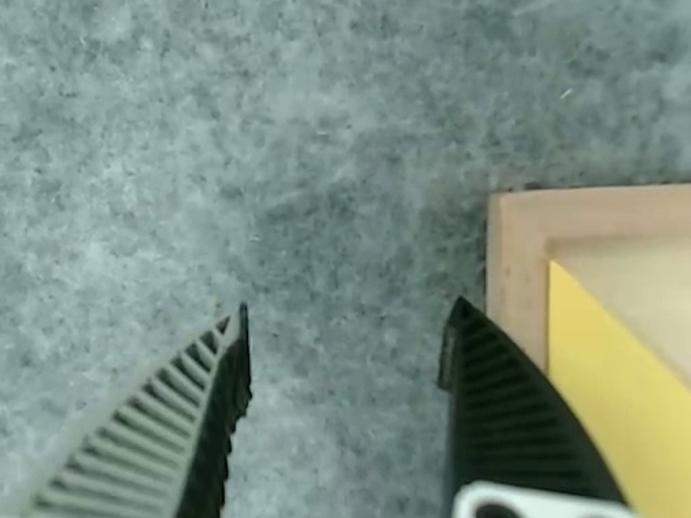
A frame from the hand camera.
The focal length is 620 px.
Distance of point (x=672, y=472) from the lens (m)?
approximately 0.134 m
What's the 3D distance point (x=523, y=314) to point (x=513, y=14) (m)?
approximately 0.061 m
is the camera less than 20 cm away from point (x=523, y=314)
yes
